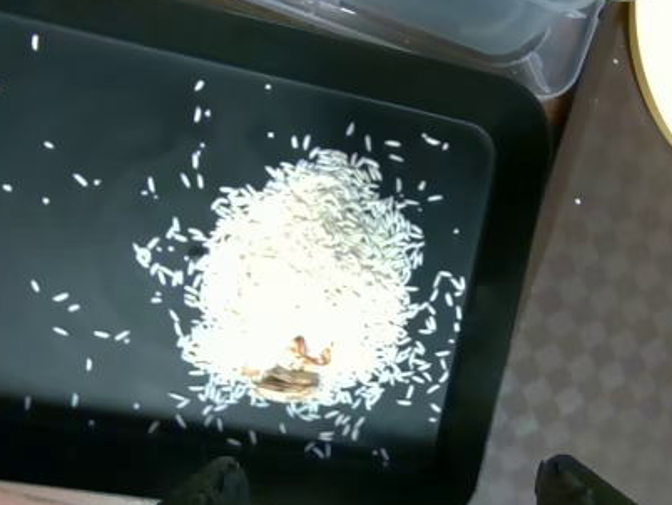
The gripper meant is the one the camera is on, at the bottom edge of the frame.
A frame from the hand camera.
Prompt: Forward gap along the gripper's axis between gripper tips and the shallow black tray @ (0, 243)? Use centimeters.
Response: 14.1 centimeters

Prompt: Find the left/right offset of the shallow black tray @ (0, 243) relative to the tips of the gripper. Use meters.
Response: left: 0.162 meters

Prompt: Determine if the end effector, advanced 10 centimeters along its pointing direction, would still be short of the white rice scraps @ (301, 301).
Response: yes

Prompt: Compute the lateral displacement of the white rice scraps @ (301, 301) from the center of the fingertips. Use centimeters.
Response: left: 3.9 centimeters

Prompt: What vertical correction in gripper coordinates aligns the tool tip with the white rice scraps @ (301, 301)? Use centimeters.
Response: down: 3.8 centimeters

